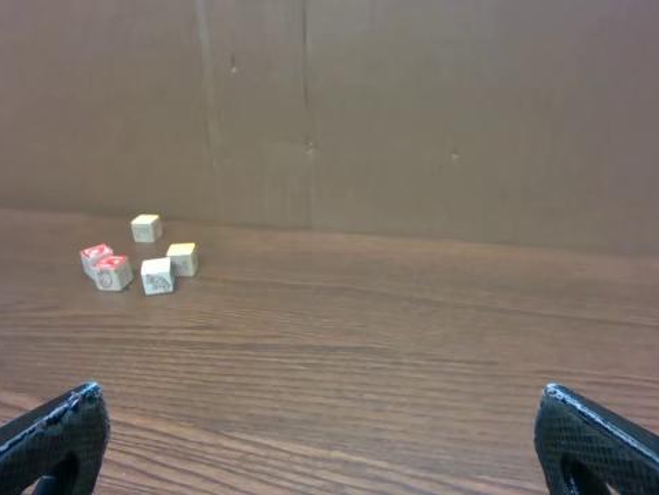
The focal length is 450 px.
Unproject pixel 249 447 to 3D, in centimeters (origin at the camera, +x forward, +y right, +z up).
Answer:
(31.0, -5.6, -14.0)

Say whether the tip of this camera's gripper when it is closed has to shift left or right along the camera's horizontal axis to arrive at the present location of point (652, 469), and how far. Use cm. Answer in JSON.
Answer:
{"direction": "right", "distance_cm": 4.9}

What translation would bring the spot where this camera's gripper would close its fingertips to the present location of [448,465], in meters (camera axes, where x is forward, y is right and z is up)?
(0.202, 0.081, -0.110)

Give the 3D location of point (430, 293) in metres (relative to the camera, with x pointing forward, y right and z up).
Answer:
(0.492, 0.110, -0.050)

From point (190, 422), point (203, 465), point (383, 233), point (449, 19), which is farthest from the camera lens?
point (383, 233)

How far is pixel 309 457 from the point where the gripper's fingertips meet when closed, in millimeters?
235

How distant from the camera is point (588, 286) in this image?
50.0cm

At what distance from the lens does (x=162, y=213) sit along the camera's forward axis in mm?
708

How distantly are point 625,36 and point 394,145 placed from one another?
0.268 m

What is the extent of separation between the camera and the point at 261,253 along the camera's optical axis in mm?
587

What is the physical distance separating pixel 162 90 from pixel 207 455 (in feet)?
1.657

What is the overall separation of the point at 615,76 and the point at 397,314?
356mm

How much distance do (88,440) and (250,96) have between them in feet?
1.848

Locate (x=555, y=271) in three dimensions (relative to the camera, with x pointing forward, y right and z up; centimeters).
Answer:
(53.1, 26.6, -2.8)

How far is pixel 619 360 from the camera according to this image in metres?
0.388

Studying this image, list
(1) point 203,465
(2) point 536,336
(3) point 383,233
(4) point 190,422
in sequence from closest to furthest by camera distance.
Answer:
(1) point 203,465, (4) point 190,422, (2) point 536,336, (3) point 383,233

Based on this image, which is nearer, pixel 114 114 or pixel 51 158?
pixel 114 114

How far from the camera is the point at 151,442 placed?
1.030ft

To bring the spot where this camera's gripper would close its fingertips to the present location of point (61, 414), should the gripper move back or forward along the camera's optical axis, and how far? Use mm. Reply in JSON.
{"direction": "back", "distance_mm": 17}

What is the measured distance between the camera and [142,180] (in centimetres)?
69.3

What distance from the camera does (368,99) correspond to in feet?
1.844

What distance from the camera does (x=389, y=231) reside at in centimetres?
63.2

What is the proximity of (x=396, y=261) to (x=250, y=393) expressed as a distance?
26.7cm

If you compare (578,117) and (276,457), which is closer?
(276,457)

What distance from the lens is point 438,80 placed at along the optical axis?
0.534 metres

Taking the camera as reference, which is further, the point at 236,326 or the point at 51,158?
the point at 51,158

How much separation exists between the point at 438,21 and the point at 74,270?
1.740ft
